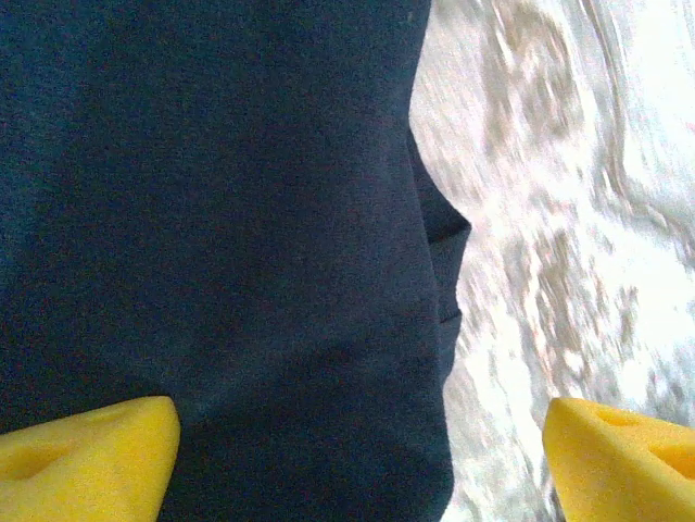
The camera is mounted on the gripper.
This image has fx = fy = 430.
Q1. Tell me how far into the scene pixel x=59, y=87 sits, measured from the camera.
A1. Maybe 77 mm.

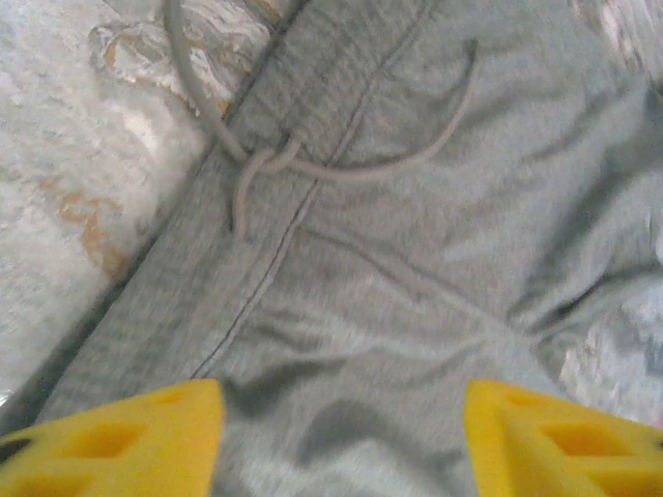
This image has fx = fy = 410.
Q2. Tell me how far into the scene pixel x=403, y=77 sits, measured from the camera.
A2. Maybe 222 mm.

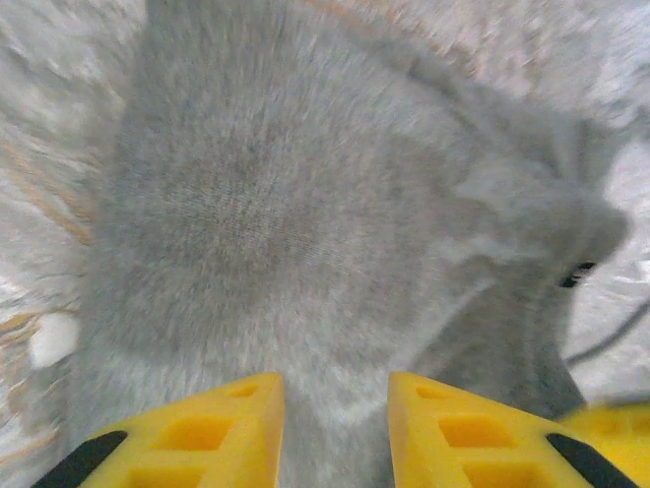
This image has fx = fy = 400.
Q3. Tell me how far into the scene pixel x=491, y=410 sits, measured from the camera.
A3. Maybe 71 mm.

